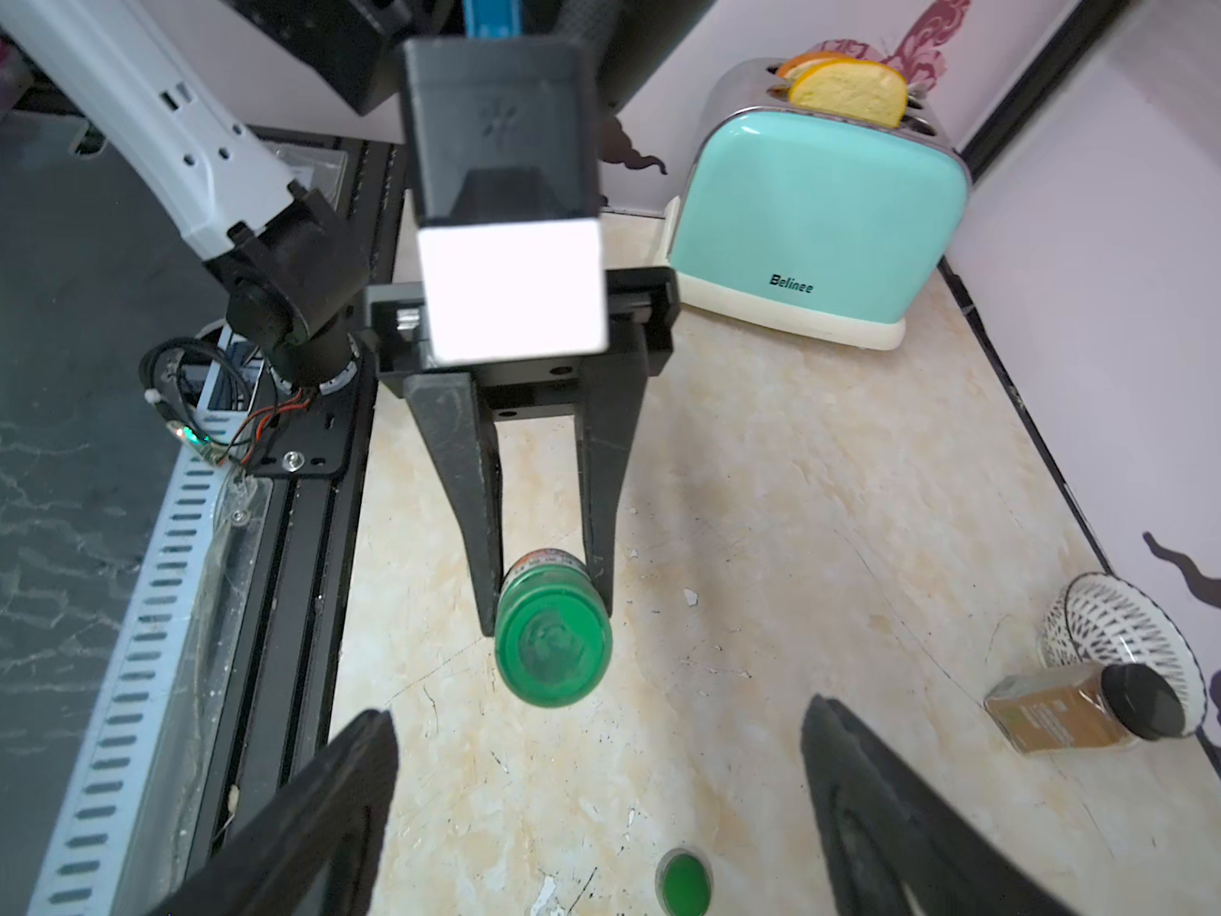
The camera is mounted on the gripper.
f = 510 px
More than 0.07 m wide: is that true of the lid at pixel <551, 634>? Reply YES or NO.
NO
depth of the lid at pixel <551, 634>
Maybe 143 mm.
